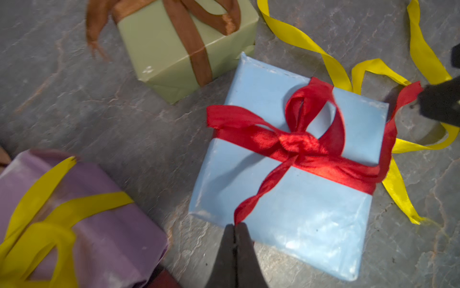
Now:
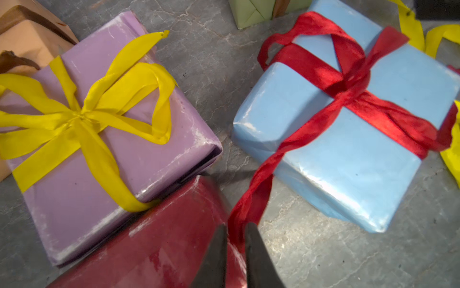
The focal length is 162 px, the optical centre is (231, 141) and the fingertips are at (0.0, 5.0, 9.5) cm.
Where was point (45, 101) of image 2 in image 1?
out of view
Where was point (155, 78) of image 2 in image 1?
[53, 237]
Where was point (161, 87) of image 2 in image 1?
[60, 246]
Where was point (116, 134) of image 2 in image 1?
out of view
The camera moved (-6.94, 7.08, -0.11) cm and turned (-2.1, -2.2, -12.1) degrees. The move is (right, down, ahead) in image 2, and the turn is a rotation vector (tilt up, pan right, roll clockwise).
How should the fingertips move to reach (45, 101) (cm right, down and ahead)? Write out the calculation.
Match in image 1: out of view, so can't triangulate
Estimated depth ≈ 11.4 cm
Right of the camera ≈ -13.2 cm
Down from the camera ≈ -2.7 cm
From the fingertips = (right, down, depth) - fingertips = (-13.2, -2.7, 11.4) - (0.0, 5.0, 9.5) = (-13.2, -7.7, 1.9) cm
Between the fingers? no
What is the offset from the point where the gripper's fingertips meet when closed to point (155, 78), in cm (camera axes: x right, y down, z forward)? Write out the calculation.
Match in image 1: (53, 237)
Lens distortion: small, but non-square pixels can throw off triangulation
Estimated depth ≈ 11.5 cm
Right of the camera ≈ -5.4 cm
Down from the camera ≈ -4.2 cm
From the fingertips = (right, down, depth) - fingertips = (-5.4, -4.2, 11.5) - (0.0, 5.0, 9.5) = (-5.4, -9.2, 2.0) cm
Between the fingers? no
